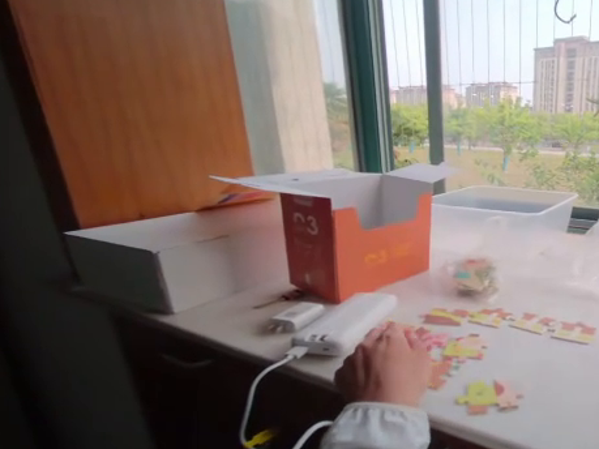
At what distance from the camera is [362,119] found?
133.4cm

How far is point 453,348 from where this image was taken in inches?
20.19

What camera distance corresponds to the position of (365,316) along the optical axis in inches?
24.01

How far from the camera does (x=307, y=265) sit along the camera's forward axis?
753mm

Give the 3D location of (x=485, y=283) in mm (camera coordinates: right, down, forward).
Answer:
(266, 132, 633)

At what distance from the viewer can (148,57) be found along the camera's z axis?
919 mm

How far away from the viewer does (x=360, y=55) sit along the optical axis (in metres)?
1.244

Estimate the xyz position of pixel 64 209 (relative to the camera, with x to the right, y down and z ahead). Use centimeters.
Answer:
(-35.2, -3.9, 100.5)

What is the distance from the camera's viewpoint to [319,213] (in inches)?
26.26

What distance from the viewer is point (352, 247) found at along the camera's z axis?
2.268ft

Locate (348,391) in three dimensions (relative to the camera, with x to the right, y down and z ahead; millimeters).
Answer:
(43, 207, 432)

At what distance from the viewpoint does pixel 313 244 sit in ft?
2.325
